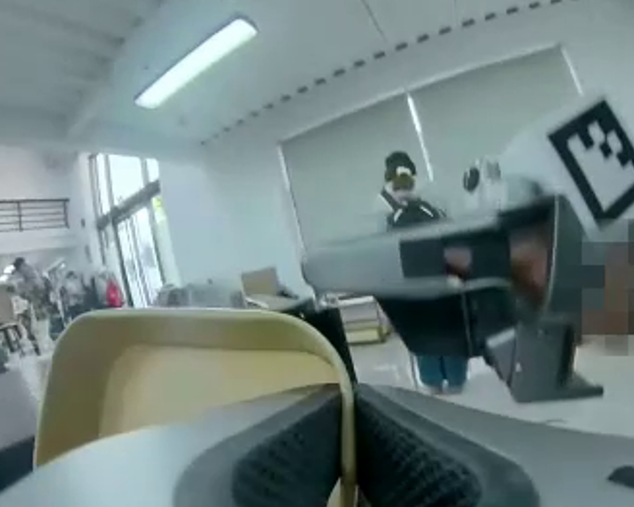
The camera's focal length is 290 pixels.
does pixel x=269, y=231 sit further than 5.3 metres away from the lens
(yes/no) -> no
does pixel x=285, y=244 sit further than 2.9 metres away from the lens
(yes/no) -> yes
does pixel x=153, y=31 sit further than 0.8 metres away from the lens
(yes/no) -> yes
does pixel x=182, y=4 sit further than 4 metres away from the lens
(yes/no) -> no
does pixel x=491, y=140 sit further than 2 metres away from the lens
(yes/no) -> yes
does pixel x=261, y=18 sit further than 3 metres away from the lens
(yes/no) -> no
